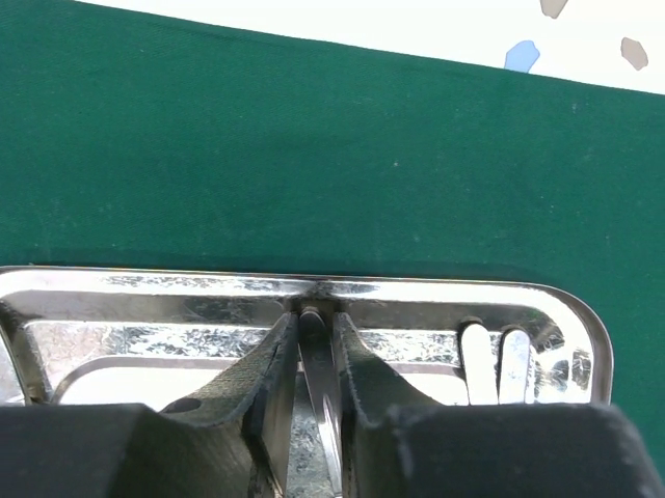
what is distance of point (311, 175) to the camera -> 147 millimetres.
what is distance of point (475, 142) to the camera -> 148 millimetres.
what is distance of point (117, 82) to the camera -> 141 millimetres.
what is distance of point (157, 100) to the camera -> 142 millimetres.
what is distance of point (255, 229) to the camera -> 148 millimetres.
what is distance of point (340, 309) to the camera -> 151 millimetres.
